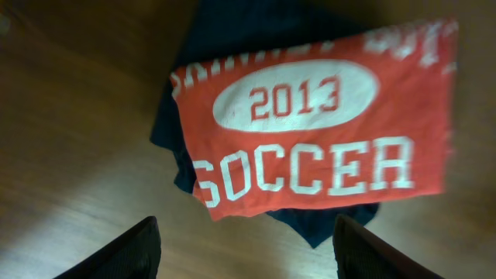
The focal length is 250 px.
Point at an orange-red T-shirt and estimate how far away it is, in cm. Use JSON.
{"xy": [315, 118], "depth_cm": 23.6}
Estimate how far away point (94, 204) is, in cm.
33.3
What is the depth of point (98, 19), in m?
0.281
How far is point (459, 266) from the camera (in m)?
0.373
